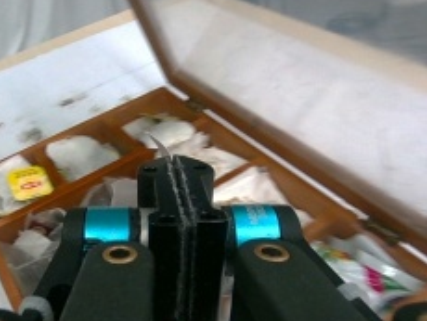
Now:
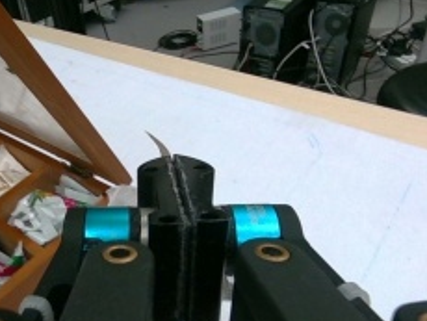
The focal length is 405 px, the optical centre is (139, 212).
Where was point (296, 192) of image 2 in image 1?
out of view
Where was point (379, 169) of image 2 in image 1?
out of view
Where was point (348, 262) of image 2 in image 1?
out of view
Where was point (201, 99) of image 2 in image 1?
out of view
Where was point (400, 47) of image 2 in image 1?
out of view
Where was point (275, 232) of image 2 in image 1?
on the gripper
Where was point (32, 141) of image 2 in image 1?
[314, 176]
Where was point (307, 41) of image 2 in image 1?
out of view
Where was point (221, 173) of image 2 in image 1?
out of view
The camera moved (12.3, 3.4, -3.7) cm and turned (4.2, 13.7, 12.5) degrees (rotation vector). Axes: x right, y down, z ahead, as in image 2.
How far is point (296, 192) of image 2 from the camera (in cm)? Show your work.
Match in image 1: out of view, so can't triangulate
Depth ≈ 32.1 cm
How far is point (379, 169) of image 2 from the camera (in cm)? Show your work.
Match in image 1: out of view, so can't triangulate
Depth ≈ 32.8 cm
